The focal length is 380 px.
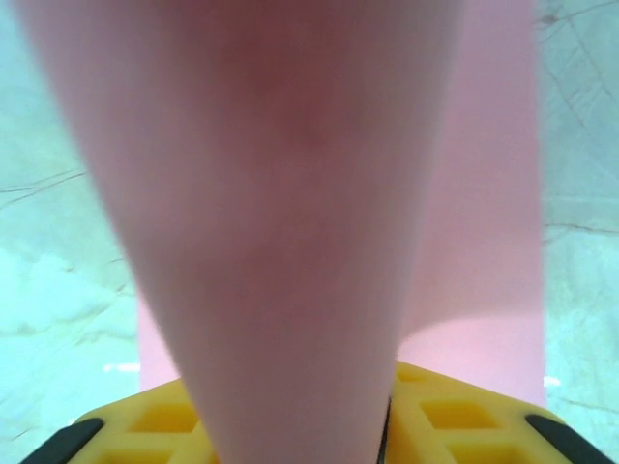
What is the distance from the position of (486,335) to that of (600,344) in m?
0.031

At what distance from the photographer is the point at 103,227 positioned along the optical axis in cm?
10.0

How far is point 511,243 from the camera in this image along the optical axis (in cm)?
9.3

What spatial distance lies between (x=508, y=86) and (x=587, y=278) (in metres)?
0.055

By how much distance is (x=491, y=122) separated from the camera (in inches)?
3.19

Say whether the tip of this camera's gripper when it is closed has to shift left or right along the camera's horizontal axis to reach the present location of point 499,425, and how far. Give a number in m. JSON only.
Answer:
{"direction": "right", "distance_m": 0.029}

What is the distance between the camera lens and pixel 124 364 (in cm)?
12.3

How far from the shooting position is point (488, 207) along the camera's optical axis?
89 mm

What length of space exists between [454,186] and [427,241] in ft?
0.050

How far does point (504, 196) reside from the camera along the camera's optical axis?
0.289ft

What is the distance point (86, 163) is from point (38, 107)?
0.061ft

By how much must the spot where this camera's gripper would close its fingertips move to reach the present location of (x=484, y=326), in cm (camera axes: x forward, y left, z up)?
(1.2, -4.8, 0.9)

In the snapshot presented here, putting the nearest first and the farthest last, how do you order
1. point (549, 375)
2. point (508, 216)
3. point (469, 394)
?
1. point (469, 394)
2. point (508, 216)
3. point (549, 375)

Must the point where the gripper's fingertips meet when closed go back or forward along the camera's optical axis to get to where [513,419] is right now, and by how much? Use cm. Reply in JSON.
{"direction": "back", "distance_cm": 3.2}

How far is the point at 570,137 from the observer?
0.081 metres

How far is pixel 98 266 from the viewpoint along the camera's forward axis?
0.348ft

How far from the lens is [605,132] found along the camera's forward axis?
0.263 feet

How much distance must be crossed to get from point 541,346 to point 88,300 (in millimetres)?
131

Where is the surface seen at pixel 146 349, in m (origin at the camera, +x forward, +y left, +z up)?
(0.119, 0.050, -0.036)

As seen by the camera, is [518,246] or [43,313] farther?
[43,313]

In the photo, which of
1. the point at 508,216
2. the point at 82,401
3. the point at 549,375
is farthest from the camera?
the point at 82,401

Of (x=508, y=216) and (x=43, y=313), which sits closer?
(x=508, y=216)

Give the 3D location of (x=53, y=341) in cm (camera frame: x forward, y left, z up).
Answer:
(12.1, 8.0, -3.5)

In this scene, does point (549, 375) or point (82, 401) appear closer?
point (549, 375)

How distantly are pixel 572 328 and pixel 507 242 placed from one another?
0.034 m

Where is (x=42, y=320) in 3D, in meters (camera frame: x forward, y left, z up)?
(0.117, 0.082, -0.027)

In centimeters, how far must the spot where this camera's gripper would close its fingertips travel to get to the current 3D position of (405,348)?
3.3
